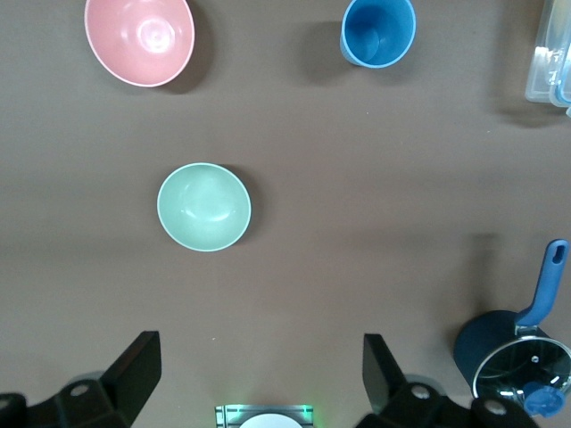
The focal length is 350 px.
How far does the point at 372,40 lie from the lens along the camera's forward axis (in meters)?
0.483

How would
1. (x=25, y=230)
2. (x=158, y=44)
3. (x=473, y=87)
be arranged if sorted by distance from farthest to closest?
(x=25, y=230) → (x=473, y=87) → (x=158, y=44)

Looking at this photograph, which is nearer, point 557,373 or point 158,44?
point 158,44

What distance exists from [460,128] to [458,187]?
0.094 meters

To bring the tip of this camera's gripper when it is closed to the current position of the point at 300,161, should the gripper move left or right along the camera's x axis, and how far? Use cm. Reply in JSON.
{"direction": "right", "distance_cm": 3.0}

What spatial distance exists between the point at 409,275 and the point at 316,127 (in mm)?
308

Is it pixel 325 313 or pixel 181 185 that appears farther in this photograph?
pixel 325 313

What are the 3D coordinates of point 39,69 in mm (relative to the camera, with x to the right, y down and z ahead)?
(-358, -210, 494)

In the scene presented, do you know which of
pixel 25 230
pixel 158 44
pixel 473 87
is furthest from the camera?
pixel 25 230

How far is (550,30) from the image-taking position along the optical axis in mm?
458

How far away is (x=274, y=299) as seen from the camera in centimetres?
62.0

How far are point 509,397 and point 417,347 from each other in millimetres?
163

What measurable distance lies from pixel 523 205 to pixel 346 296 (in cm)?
33.4

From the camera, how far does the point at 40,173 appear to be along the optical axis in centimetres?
54.2

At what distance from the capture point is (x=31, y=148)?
1.734 feet

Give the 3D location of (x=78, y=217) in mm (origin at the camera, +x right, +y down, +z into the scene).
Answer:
(-345, 3, 566)

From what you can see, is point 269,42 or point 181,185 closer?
point 269,42

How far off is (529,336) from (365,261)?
0.281 m

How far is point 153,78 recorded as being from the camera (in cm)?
46.9

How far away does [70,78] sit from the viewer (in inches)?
19.60

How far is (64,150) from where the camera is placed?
1.741 ft

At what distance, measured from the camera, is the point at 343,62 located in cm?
49.9

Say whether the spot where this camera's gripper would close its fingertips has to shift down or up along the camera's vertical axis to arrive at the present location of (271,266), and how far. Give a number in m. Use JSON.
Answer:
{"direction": "down", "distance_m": 0.028}

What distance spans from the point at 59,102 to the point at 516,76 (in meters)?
0.680

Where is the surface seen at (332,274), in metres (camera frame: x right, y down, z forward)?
(0.078, 0.103, 0.606)

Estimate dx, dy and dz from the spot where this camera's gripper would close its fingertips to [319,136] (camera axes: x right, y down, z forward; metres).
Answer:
(0.060, -0.181, 0.368)

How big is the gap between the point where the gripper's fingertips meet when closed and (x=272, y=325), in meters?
0.496
